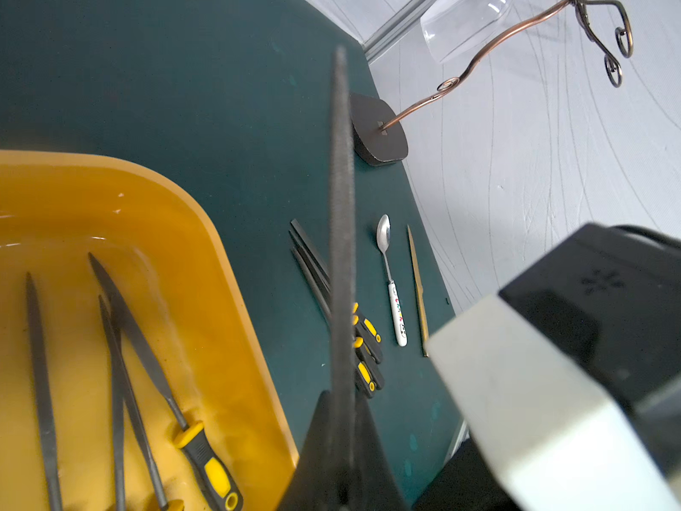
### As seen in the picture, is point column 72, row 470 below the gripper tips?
yes

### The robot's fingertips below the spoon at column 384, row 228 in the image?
yes

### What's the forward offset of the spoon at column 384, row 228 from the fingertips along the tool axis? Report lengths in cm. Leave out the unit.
32.7

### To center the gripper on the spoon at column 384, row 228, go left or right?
right

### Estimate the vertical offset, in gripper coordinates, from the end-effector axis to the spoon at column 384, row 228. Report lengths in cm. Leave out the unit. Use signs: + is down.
7.8

